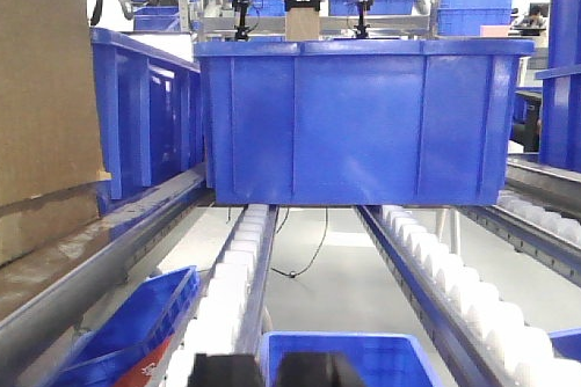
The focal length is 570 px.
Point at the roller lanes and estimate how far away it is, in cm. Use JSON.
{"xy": [472, 301], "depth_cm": 35.0}
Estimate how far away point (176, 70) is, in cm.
81.1
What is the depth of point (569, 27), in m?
0.85
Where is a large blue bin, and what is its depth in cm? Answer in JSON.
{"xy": [361, 116], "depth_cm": 61.9}
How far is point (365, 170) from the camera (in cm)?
62.6
